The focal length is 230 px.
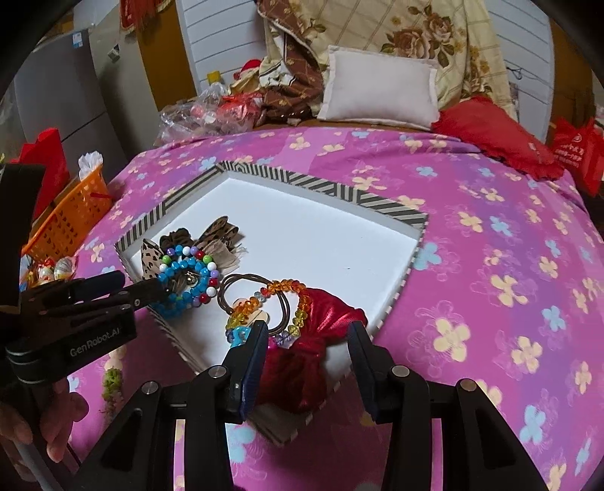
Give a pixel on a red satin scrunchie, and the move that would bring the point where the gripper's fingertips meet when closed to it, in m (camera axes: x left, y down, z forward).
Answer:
(325, 325), offset (-0.014, 0.004, 0.032)

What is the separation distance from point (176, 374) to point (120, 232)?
34.0cm

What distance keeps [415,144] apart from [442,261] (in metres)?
0.269

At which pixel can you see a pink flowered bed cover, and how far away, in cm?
(491, 264), 19.5 cm

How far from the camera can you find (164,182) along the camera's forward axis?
437 millimetres

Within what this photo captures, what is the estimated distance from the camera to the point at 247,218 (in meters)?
0.285

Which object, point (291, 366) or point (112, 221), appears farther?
point (112, 221)

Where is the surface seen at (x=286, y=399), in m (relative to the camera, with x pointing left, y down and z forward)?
(0.011, 0.081, 0.127)

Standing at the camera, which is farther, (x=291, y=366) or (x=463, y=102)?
(x=463, y=102)

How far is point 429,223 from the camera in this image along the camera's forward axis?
0.808ft

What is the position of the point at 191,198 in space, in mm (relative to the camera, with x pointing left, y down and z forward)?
(179, -112, 327)

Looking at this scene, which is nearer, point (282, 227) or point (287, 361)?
point (287, 361)

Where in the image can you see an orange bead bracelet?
(283,291)

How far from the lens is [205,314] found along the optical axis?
20.2cm

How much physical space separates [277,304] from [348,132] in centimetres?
43.5

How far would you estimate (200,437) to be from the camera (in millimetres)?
46

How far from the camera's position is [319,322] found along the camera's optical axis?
16.5cm

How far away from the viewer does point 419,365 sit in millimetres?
150

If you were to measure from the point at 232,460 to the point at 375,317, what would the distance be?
160 mm

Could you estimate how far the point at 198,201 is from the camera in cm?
33.6
